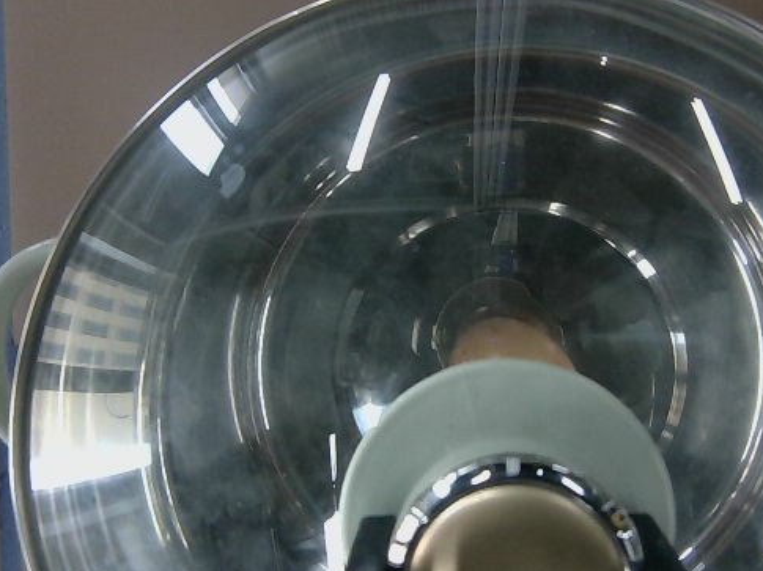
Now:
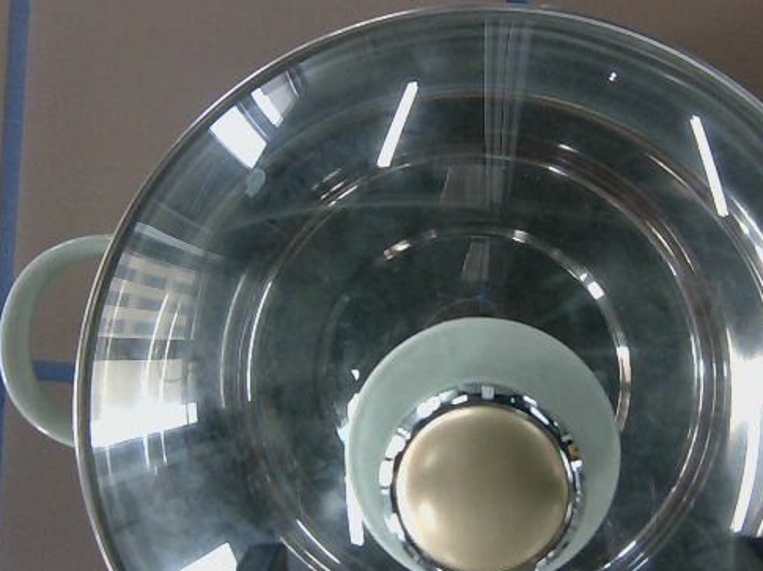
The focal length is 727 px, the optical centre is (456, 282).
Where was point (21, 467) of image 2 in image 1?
hidden
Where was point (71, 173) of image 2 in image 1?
[64, 140]
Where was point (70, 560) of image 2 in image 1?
hidden
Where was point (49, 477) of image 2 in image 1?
hidden
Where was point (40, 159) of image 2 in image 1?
[28, 126]
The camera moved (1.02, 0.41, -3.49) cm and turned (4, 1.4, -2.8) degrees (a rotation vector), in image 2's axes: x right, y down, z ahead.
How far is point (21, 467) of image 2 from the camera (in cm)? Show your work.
Same point in image 1: hidden, so can't triangulate
Depth by eye ≈ 35.5 cm
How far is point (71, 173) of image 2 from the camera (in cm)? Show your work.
Same point in image 1: (64, 140)
Lens distortion: small
With the camera's turn undone = (64, 140) rotated by (-4, -1.4, 2.8) degrees = (52, 171)
Shift in x = 52 − 71 = -19 px
Pixels from centre = 52 − 456 = -404 px
Depth = (focal length × move right − pixels from centre × move ahead) ÷ shift = (727 × 1.02 − (-404) × (-3.49)) ÷ (-19) = (741.54 − 1409.96) ÷ (-19) = -668.42 ÷ (-19) = 35.2 cm
